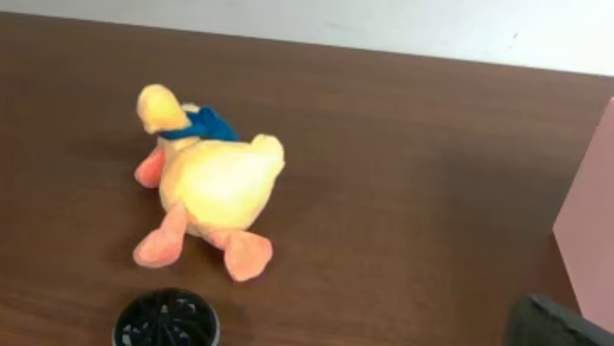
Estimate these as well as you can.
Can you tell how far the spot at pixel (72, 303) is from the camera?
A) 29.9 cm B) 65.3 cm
A) 29.9 cm

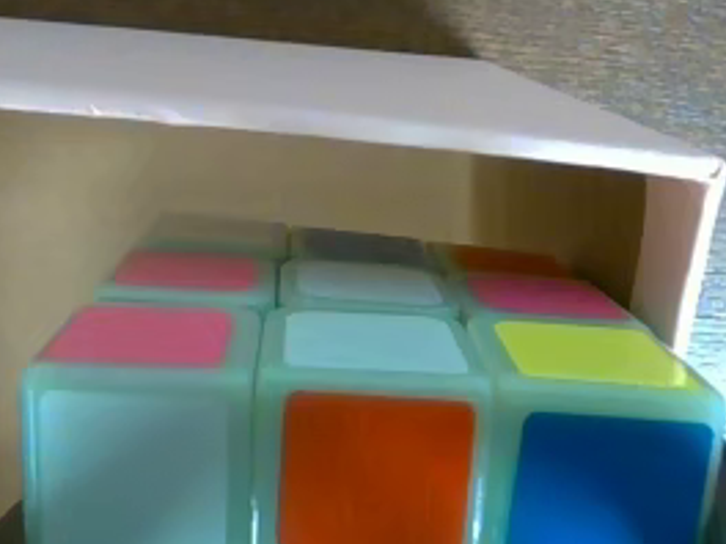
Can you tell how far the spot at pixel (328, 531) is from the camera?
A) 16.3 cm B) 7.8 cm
B) 7.8 cm

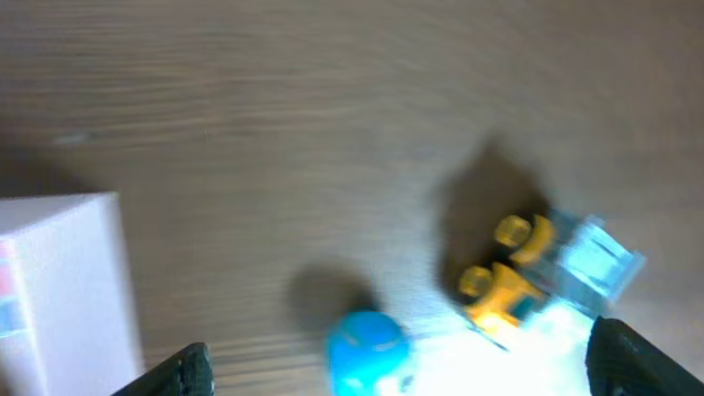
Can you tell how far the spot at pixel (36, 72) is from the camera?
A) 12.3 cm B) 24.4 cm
B) 24.4 cm

